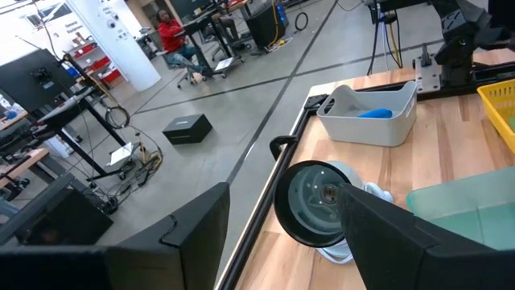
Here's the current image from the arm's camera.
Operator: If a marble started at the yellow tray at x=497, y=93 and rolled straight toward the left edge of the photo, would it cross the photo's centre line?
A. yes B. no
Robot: A
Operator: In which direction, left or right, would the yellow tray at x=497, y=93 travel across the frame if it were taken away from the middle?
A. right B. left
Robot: A
